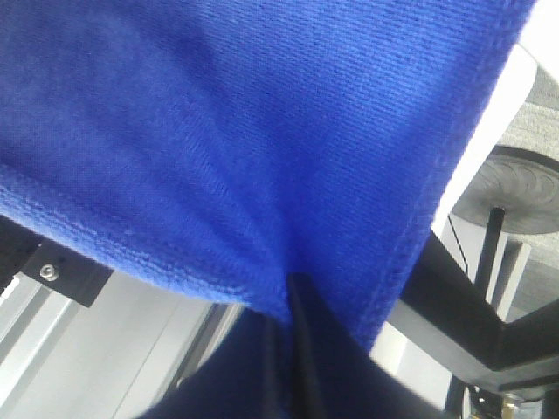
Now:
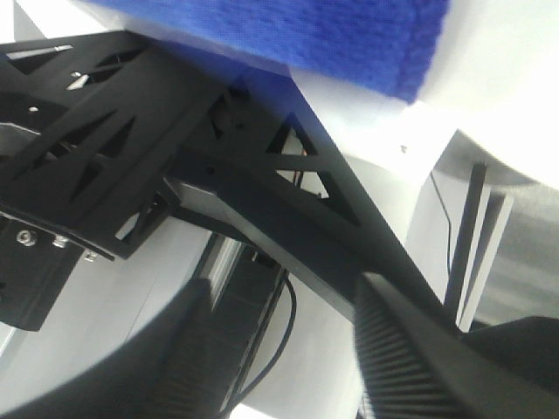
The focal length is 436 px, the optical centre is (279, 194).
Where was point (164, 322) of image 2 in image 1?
on the gripper
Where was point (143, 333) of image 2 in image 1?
on the gripper
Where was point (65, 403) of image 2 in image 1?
on the gripper
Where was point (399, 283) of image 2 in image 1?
moved
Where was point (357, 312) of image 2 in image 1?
on the gripper
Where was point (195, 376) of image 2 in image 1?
on the gripper
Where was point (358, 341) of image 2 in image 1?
on the gripper
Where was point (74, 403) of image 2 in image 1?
on the gripper
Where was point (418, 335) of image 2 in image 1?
on the gripper
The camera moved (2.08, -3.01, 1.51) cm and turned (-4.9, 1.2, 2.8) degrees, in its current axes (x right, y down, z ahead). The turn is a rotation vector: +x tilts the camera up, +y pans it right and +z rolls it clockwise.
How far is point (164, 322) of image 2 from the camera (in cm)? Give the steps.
Match in image 1: it moves with the camera, so can't triangulate
Estimated depth ≈ 9.1 cm
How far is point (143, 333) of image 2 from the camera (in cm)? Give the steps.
Match in image 1: it moves with the camera, so can't triangulate
Estimated depth ≈ 8.8 cm
